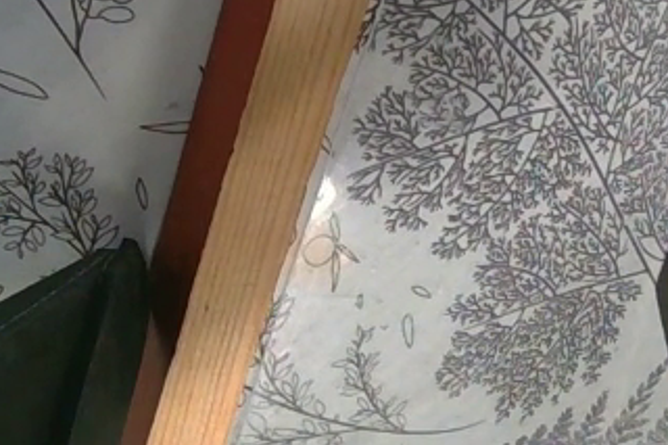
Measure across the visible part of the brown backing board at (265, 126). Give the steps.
Actual span ≈ 2.0 cm
Edge pixels: (198, 104), (317, 143)
Apparent span = √((317 - 198)² + (143 - 104)²) = 125 px
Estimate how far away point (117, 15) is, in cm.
13.3
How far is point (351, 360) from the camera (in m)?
0.187
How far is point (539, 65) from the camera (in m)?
0.177
